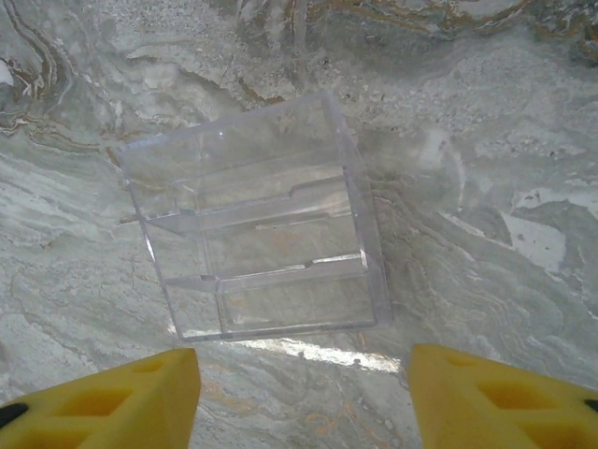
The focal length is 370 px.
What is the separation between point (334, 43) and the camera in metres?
0.198

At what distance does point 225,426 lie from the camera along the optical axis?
240 mm

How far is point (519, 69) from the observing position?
0.176 meters

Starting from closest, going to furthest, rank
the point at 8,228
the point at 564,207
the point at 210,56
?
the point at 564,207
the point at 210,56
the point at 8,228

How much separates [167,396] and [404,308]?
153 millimetres

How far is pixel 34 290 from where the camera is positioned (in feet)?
0.899

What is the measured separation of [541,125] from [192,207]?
0.644 ft

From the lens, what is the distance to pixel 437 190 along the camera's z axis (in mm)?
191

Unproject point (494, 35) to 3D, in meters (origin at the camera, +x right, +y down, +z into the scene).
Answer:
(0.095, -0.093, 0.177)

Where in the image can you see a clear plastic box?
(252, 219)

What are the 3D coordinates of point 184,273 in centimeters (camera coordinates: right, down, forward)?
(-7.5, 3.2, 23.7)

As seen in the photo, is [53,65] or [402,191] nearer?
[402,191]

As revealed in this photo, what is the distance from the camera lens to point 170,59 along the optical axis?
0.225m

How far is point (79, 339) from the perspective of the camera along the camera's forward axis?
0.266 meters

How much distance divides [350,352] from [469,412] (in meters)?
0.155

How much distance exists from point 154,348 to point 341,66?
216 millimetres

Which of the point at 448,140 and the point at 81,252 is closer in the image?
the point at 448,140

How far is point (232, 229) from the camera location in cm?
22.5
